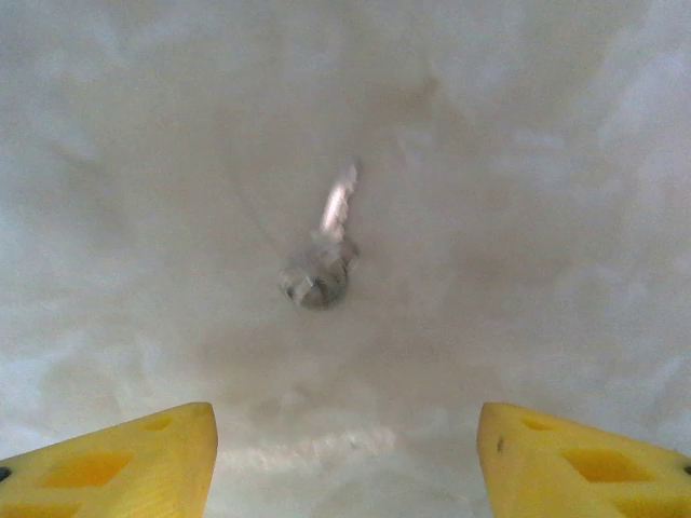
Camera distance of the key at pixel (322,259) in mm? Leave out the unit.

110

Depth estimate for the spot at pixel (67,151), please. Use mm. Leave out the unit.

103

Can you measure the key at pixel (322,259) to the spot at pixel (310,405) in mm? Leave out the unit.

41

Along the viewing direction, how far away is the spot at pixel (310,405) in mm? Leave out the unit.

117

What is the distance between the camera and the spot at pixel (380,330) in mm? Leave out the unit.

114

which one closer to camera, the spot at pixel (121,484) or the spot at pixel (530,213)?

spot at pixel (121,484)

Find the real distance, not the image one, between the spot at pixel (500,263) and the spot at pixel (530,213). Use mm. Leave out the unit.

15

From the spot at pixel (121,484), how far is the spot at pixel (67,151) in mm? Leave out the unit.

81

